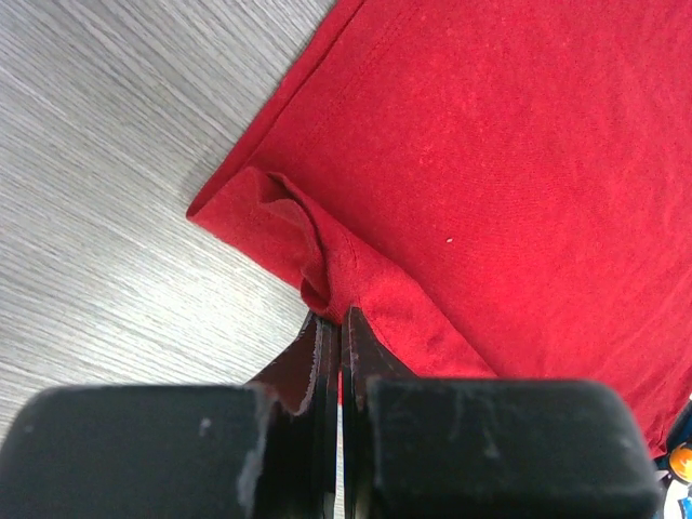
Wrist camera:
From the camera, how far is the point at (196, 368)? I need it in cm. It's roughly 23.6 cm from the lens.
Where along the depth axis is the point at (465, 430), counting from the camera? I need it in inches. Depth: 1.3 in.
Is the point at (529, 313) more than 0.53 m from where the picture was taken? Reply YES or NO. NO
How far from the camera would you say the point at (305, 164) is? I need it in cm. It's 21.6 cm away.
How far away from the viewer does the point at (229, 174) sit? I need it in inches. Looks like 7.9 in.
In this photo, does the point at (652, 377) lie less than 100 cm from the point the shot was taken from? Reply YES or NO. YES
